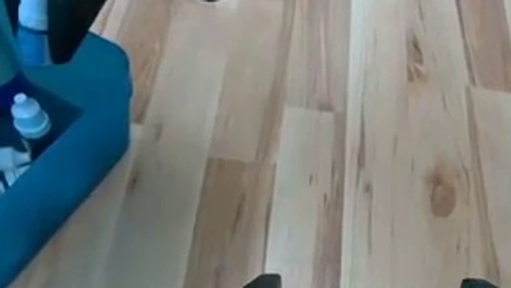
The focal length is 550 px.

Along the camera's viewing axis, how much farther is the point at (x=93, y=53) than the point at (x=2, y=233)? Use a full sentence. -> The camera's distance to the point at (x=93, y=53) is greater than its distance to the point at (x=2, y=233) by 5.4 cm.
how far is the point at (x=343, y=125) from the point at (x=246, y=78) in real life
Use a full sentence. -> Taking depth into account, the point at (x=246, y=78) and the point at (x=343, y=125) are 7.9 cm apart.
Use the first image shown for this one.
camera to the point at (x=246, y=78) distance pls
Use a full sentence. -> The estimated depth of the point at (x=246, y=78) from the camera is 40.7 cm.
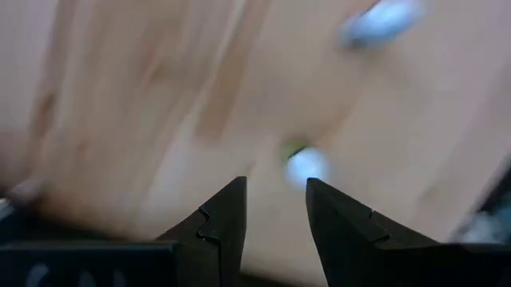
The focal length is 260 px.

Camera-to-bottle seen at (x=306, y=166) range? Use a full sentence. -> Seen from the camera, the bottle seen at (x=306, y=166) lies at a depth of 18.7 cm.
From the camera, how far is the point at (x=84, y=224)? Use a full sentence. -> Measured from the camera, the point at (x=84, y=224) is 17.4 cm away.
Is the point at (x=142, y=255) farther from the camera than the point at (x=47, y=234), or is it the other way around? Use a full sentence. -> Of the two, the point at (x=142, y=255) and the point at (x=47, y=234), the farther is the point at (x=47, y=234).
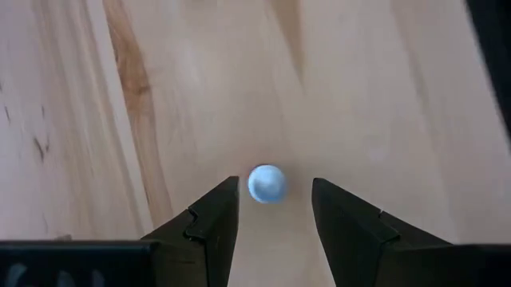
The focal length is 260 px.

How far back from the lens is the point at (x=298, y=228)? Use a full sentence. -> From the viewpoint of this photo, the point at (x=298, y=228) is 15.7 cm away.
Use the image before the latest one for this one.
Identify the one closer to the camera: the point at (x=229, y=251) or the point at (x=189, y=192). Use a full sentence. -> Of the point at (x=229, y=251) and the point at (x=189, y=192), the lower depth value goes to the point at (x=229, y=251).
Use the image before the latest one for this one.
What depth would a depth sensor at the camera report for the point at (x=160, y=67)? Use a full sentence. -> The estimated depth of the point at (x=160, y=67) from the camera is 15.2 cm.
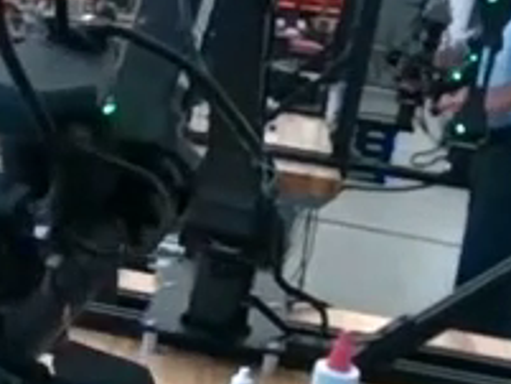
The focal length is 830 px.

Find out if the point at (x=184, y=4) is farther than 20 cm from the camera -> yes
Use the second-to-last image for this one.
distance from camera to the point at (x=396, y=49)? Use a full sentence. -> The camera sees the point at (x=396, y=49) at a depth of 17.3 cm.
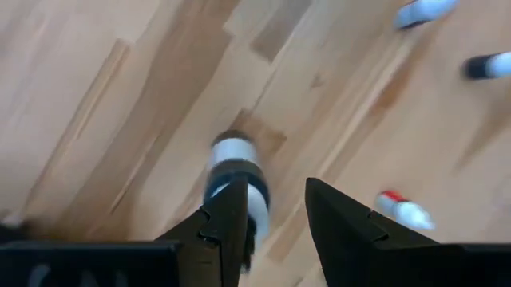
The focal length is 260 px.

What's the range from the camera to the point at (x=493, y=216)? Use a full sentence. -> From the lens, the point at (x=493, y=216) is about 26.2 cm away.
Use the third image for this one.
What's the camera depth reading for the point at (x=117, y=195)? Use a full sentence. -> The distance between the camera and the point at (x=117, y=195) comes out to 14.9 cm.
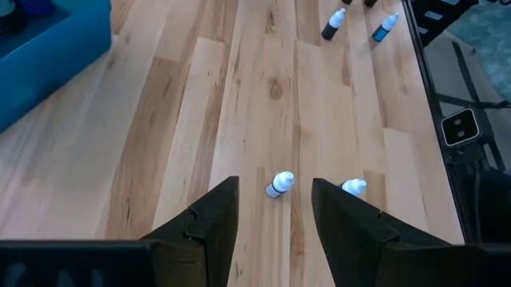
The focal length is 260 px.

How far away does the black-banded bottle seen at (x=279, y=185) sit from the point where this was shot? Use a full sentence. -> From where the picture was taken, the black-banded bottle seen at (x=279, y=185) is about 24.8 cm away.
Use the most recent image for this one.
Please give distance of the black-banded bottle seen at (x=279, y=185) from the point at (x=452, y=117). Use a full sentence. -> Measured point to point, the black-banded bottle seen at (x=279, y=185) and the point at (x=452, y=117) are 29.3 cm apart.
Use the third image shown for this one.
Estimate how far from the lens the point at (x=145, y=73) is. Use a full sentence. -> Seen from the camera, the point at (x=145, y=73) lies at a depth of 15.6 cm.
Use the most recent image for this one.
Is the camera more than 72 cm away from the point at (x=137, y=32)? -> no
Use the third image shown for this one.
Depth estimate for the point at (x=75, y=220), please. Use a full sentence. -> The z-distance from the camera to the point at (x=75, y=220) is 14.6 cm.
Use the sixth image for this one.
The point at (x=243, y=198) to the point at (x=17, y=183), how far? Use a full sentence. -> Measured point to point, the point at (x=243, y=198) and the point at (x=17, y=183) are 20.1 cm apart.
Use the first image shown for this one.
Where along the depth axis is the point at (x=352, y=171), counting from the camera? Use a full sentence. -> The point at (x=352, y=171) appears at a camera distance of 36.2 cm.
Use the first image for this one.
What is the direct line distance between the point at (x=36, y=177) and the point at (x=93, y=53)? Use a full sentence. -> The straight-line distance between the point at (x=36, y=177) and the point at (x=93, y=53) is 8.5 cm.
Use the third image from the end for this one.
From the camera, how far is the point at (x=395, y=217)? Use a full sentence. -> The depth of the point at (x=395, y=217) is 449.0 cm.
